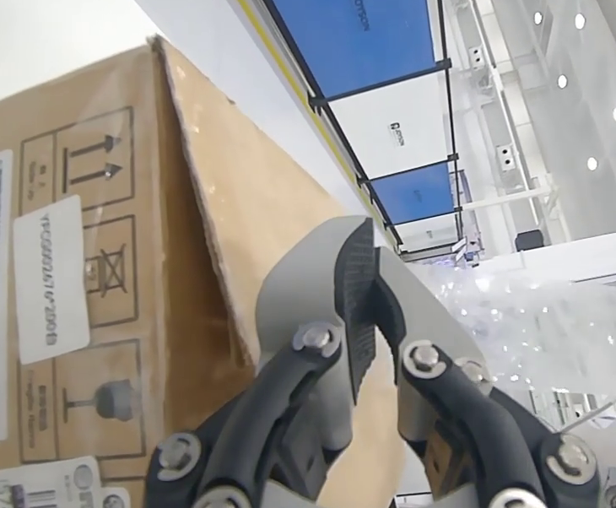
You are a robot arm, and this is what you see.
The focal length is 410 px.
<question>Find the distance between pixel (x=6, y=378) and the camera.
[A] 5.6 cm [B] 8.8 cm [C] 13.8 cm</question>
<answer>C</answer>
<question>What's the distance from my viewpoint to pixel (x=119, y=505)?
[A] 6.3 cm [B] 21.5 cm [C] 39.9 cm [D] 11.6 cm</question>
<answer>D</answer>
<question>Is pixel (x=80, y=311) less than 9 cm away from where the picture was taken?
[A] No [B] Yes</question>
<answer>A</answer>
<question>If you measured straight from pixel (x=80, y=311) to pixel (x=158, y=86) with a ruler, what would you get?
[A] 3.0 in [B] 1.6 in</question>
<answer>A</answer>
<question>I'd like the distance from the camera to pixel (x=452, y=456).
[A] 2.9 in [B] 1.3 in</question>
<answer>A</answer>
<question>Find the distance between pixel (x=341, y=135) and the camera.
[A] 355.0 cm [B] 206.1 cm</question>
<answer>A</answer>
